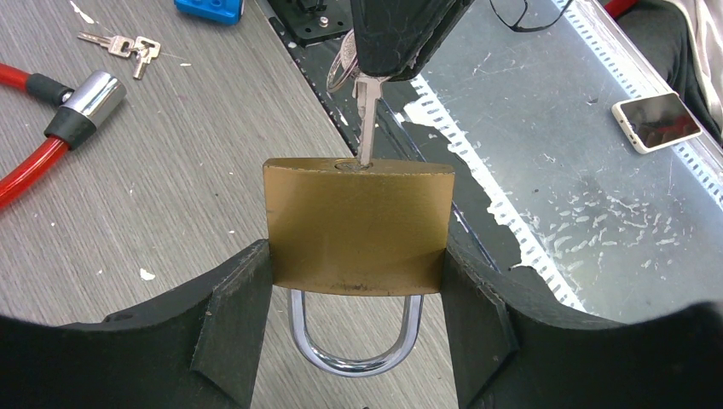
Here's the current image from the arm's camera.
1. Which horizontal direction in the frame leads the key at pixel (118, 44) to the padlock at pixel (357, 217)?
right
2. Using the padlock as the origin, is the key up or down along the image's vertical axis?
up
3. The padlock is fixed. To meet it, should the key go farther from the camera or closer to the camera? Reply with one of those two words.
closer
